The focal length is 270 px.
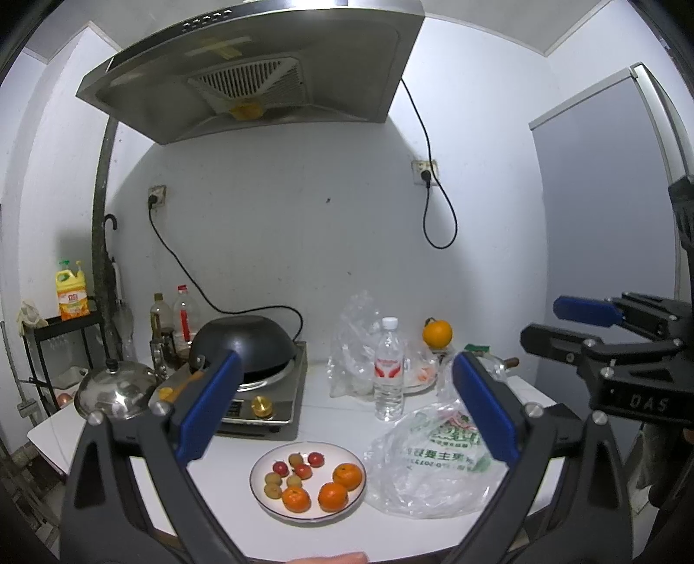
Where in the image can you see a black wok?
(245, 343)

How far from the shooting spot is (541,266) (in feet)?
2.865

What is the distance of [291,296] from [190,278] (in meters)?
0.387

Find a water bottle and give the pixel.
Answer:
(389,369)

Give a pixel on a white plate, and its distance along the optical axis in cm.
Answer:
(260, 469), 33.4 cm

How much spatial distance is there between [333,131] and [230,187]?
40.5cm

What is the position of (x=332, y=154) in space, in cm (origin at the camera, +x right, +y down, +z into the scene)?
(-4.1, -42.3, 82.5)

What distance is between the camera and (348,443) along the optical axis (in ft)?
1.465

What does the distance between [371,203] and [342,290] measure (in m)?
0.300

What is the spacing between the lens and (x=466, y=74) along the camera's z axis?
803 millimetres

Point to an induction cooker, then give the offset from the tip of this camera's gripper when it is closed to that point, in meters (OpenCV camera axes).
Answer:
(278,399), offset (-0.132, 0.204, 0.351)

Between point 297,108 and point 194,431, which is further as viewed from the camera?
point 297,108

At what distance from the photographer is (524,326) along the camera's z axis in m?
0.891

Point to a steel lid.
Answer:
[115,388]

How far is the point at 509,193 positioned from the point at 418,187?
0.391 metres

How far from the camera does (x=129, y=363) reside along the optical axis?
57.0 centimetres

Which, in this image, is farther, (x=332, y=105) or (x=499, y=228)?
(x=499, y=228)

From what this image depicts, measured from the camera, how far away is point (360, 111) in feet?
2.501

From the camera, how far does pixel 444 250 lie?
0.859 metres

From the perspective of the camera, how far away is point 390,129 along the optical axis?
82.2cm

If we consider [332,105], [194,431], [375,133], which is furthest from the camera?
[375,133]

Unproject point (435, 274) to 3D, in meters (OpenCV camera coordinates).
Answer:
(0.307, -0.020, 0.865)
